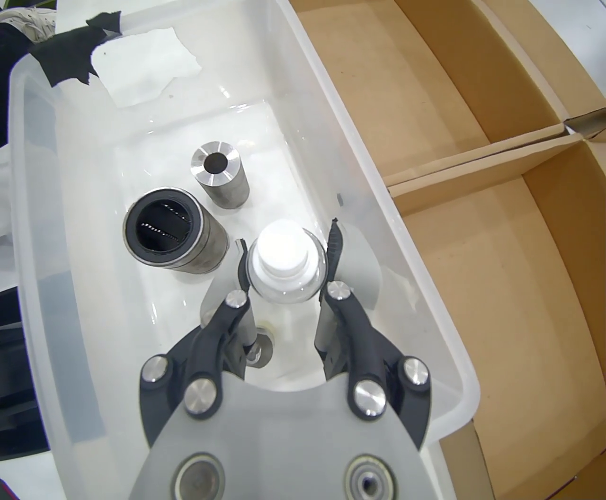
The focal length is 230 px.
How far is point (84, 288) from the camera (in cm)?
19.1
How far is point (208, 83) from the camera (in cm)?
20.4
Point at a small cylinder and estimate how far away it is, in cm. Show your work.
Location: (218, 169)
Edges: (204, 189), (240, 160)
Apparent span = √((240 - 204)² + (189 - 160)²) = 46 px
True span ≈ 3.5 cm
Distance = focal length × true span / apparent span = 230 × 3.5 / 46 = 17.5 cm
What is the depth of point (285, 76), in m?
0.182
